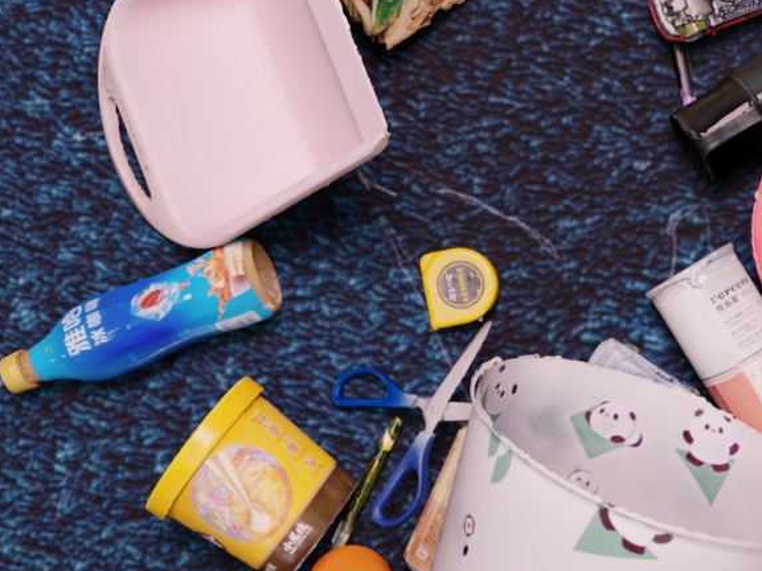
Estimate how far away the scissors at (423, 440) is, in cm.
88.1
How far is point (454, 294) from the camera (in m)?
0.892
